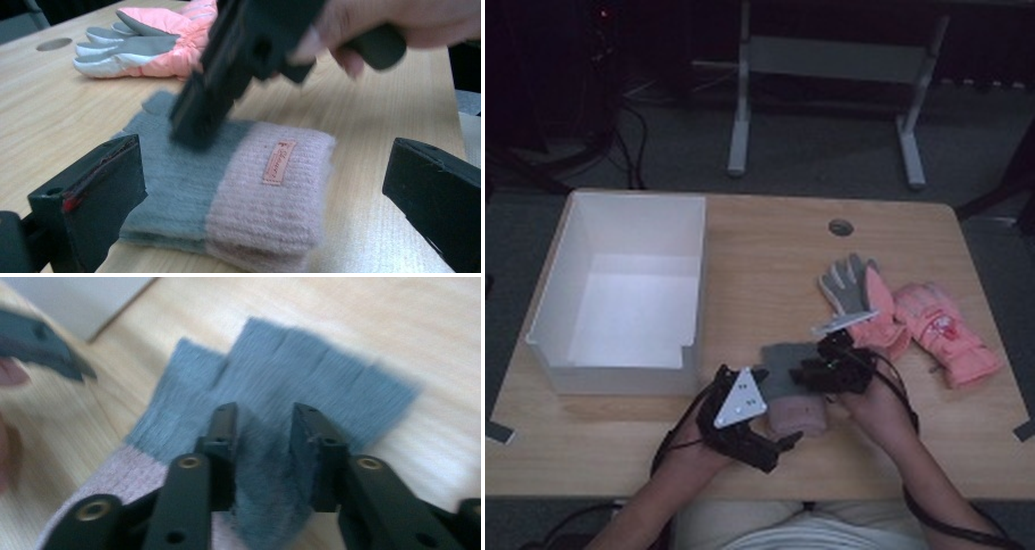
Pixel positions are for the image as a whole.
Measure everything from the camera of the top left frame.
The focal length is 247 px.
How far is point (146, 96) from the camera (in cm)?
25.4
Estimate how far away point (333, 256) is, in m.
0.129
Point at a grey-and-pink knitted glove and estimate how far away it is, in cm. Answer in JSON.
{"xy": [238, 188], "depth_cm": 12.5}
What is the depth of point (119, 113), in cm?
23.5
